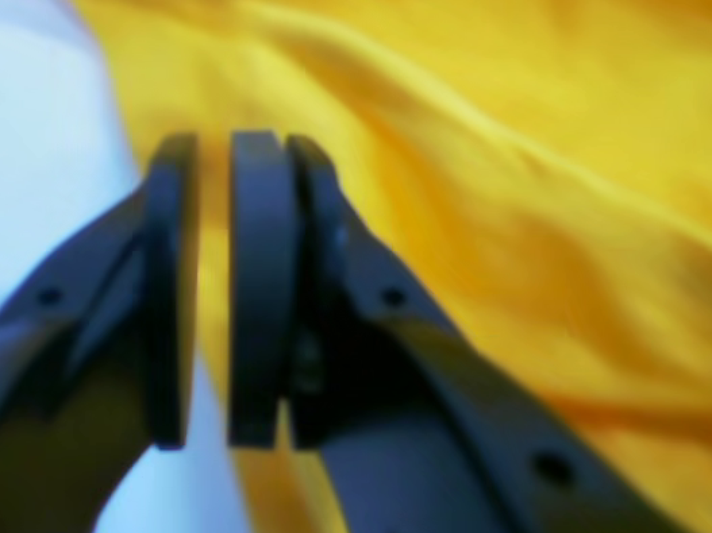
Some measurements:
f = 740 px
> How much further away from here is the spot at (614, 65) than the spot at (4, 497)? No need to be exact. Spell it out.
Four inches
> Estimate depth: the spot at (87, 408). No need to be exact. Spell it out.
Three inches
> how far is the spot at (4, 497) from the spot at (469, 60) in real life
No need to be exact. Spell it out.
Five inches
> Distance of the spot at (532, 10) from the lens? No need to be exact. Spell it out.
Six inches
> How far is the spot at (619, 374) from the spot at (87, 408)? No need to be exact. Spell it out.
Four inches
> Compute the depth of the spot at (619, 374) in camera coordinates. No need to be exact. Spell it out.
Six inches
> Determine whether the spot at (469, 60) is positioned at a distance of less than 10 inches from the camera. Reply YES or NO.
YES
